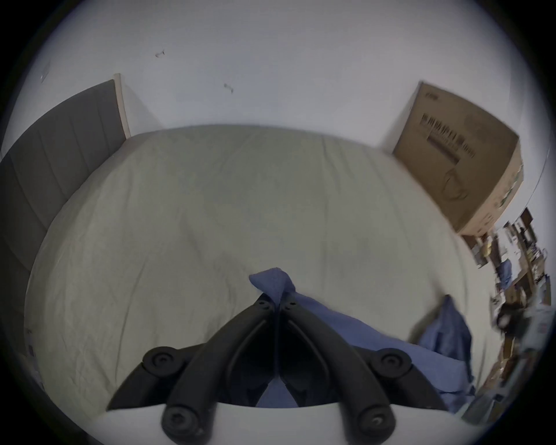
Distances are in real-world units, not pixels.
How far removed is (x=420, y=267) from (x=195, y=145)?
2.310 feet

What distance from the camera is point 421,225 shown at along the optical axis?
0.352 m

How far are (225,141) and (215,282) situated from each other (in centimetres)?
46.5

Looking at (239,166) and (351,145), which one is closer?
(239,166)

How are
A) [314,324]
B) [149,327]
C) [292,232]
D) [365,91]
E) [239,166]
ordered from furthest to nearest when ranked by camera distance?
[365,91] → [239,166] → [292,232] → [149,327] → [314,324]

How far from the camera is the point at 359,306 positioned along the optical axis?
0.202m

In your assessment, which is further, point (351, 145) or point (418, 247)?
point (351, 145)

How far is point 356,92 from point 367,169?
0.412 m

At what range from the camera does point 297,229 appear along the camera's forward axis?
0.920 ft

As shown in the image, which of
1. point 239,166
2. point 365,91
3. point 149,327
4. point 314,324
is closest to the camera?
point 314,324

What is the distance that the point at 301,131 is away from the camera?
2.141ft

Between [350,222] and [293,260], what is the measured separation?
0.151 m

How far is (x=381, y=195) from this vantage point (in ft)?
1.321

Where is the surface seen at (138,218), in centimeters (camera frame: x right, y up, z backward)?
(-27.0, 1.0, -24.4)

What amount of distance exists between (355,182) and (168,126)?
0.863 m

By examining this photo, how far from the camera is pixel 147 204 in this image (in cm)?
26.9

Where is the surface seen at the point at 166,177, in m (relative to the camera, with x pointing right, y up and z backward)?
(-0.271, 0.111, -0.331)

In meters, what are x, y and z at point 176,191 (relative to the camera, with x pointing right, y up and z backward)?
(-0.216, 0.069, -0.304)

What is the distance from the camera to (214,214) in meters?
0.276

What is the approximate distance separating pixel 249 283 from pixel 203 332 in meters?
0.088

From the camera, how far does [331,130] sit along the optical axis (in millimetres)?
695

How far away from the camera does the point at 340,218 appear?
0.314m

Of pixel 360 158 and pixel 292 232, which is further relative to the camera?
pixel 360 158
